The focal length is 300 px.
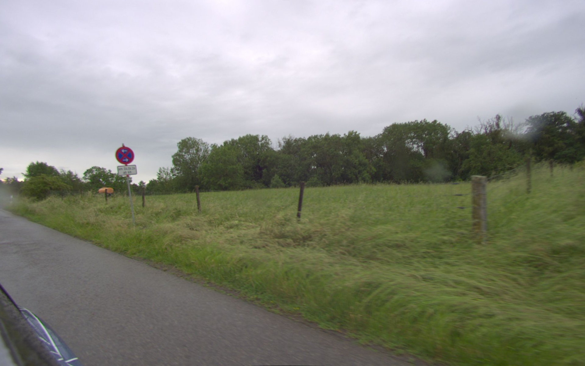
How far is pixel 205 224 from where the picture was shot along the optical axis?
8.78 metres

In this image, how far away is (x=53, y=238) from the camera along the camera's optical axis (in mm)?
9830

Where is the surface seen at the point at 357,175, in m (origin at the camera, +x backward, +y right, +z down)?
(-79.74, 18.21, -1.72)

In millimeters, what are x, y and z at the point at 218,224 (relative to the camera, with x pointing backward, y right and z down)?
(-8566, -1963, 1173)

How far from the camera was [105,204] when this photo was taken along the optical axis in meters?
15.5

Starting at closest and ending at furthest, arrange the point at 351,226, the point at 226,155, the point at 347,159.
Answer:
the point at 351,226
the point at 226,155
the point at 347,159

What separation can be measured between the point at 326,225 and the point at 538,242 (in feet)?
11.1

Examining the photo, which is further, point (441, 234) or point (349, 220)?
point (349, 220)

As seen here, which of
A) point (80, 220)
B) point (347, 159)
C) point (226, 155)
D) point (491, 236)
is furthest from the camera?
point (347, 159)

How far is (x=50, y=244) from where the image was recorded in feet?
28.5

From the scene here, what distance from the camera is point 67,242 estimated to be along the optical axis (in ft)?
29.2

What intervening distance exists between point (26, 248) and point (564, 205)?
38.8 ft

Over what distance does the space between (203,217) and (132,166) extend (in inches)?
125

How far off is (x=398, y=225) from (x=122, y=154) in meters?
8.92

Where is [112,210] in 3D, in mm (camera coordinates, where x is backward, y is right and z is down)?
(-14599, -8412, 1336)

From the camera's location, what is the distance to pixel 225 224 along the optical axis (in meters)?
8.18

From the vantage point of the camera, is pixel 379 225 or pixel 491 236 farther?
pixel 379 225

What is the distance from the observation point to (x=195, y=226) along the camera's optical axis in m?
8.57

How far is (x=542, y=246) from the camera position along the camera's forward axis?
4165mm

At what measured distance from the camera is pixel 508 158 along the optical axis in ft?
218

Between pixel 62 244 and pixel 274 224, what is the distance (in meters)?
6.17

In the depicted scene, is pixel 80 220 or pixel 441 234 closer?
pixel 441 234

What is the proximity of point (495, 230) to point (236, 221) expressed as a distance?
18.3 ft
